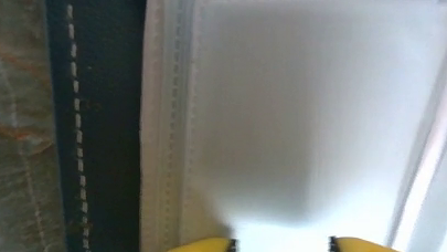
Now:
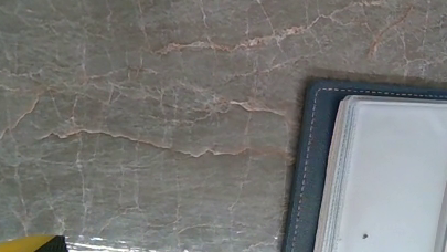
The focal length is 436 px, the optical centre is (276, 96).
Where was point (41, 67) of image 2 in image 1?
out of view
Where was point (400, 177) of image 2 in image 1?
[315, 153]
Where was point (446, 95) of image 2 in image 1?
out of view
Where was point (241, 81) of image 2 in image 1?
out of view
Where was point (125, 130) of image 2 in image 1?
out of view
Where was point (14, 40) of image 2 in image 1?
out of view
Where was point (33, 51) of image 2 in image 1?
out of view
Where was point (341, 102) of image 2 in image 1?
out of view
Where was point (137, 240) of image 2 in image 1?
out of view
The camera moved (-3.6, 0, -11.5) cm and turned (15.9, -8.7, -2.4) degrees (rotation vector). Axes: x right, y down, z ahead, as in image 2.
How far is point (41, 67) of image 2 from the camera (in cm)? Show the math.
Same point in image 1: out of view, so can't triangulate
Depth ≈ 15.0 cm
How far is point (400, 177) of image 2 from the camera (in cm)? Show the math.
Same point in image 1: (315, 153)
Lens distortion: small
Corrected for the turn = (315, 153) rotated by (-15.9, 8.7, 2.4) degrees = (384, 291)
Parallax in y = 291 - 177 = 114 px
Pixels from centre = 291 - 96 = 195 px
Depth = (focal length × move down - pixels from centre × move ahead) / parallax = (436 × 0 - 195 × (-11.5)) / 114 = (0 - (-2242.5)) / 114 = 2242.5 / 114 = 19.7 cm
